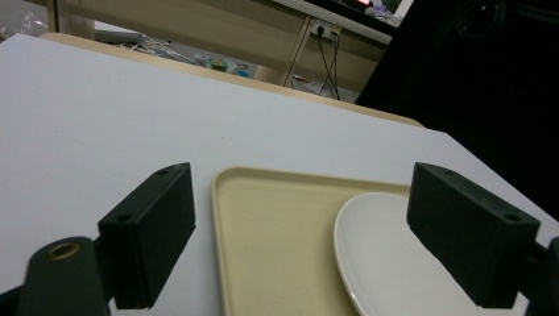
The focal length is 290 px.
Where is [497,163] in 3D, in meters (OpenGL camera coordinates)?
(0.872, -0.022, -1.133)

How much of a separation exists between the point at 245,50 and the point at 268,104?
1021mm

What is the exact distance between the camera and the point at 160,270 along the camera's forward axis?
73mm

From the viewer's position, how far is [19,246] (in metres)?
0.166

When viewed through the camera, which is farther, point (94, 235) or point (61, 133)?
point (61, 133)

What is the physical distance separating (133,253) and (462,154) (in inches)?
26.02

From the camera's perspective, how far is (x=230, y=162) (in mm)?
300

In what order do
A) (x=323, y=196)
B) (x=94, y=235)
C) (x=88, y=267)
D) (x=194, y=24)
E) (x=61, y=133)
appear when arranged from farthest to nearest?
(x=194, y=24) → (x=323, y=196) → (x=61, y=133) → (x=94, y=235) → (x=88, y=267)

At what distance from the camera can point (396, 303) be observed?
0.763 ft

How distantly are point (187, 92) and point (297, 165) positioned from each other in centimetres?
18.1

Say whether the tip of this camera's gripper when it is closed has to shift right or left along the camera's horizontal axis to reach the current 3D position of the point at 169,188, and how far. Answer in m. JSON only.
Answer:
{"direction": "left", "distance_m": 0.040}

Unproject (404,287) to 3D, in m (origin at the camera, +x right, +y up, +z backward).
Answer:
(0.110, -0.114, -0.251)

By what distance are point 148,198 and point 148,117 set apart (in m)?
0.268

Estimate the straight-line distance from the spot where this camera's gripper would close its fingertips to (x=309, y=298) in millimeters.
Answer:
132

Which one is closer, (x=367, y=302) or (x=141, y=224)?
(x=141, y=224)

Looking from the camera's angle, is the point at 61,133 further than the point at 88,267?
Yes

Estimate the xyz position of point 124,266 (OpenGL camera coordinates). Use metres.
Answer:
(-0.035, -0.024, -0.064)

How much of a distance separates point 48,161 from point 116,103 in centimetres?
11.2

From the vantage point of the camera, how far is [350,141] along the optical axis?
44.7cm

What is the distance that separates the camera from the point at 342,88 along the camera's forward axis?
1.698m

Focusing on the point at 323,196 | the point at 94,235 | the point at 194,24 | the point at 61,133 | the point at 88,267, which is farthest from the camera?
the point at 194,24

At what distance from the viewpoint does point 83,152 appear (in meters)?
0.240

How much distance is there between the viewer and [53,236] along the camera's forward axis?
0.580 feet

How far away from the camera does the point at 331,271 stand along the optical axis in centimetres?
23.3

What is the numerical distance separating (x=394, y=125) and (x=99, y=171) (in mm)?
523

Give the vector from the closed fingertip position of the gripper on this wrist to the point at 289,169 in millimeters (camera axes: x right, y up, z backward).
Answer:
(2, -5, -217)

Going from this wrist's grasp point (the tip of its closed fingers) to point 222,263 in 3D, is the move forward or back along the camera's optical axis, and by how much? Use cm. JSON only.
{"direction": "forward", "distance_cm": 7.9}
